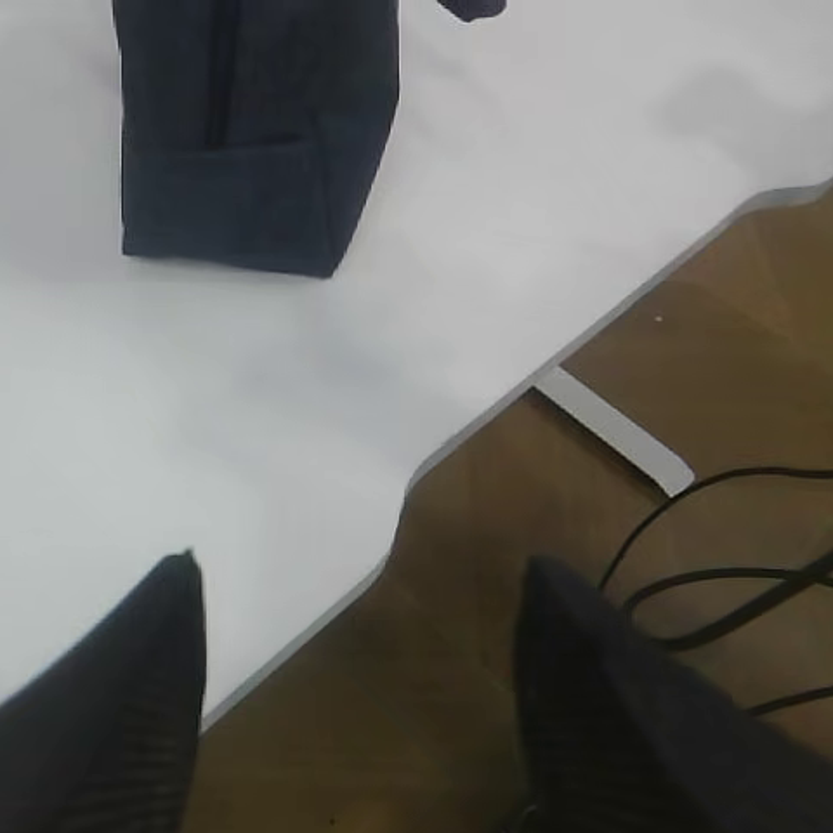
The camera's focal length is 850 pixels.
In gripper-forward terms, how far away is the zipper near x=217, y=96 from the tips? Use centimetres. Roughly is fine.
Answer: 33 centimeters
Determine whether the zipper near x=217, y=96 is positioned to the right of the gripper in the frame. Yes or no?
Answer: no
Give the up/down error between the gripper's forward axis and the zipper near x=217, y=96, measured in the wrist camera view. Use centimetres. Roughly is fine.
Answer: up 6 centimeters
